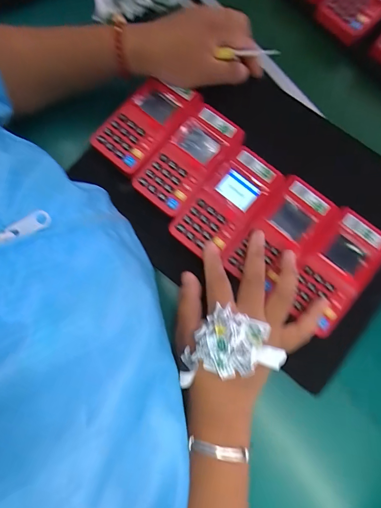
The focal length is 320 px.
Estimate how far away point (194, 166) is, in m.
0.32
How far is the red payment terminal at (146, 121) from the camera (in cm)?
33.5
